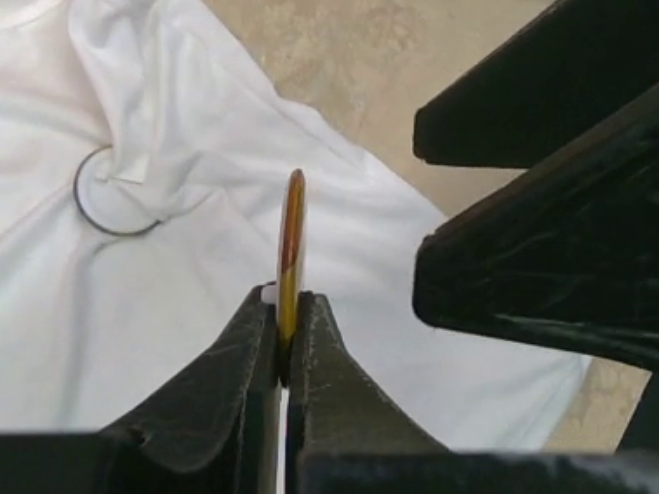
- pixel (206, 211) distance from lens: 31.6 cm
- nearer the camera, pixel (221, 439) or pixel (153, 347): Pixel (221, 439)
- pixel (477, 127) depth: 16.7 cm
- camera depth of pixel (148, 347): 29.9 cm
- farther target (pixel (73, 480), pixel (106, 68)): Pixel (106, 68)
